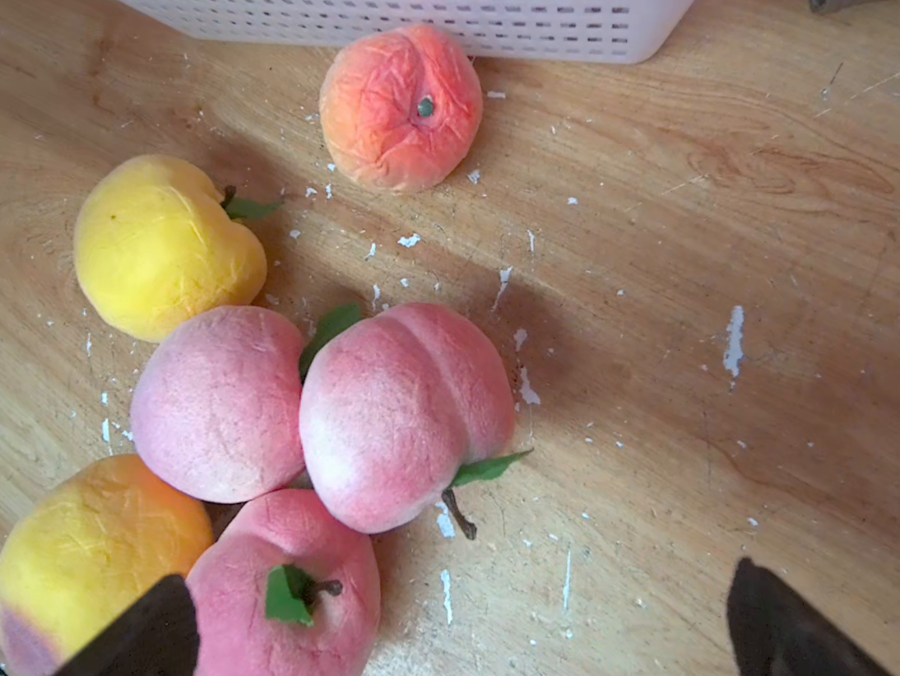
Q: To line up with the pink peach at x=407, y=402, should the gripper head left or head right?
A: left
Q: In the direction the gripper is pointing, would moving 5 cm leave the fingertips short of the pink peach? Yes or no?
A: yes
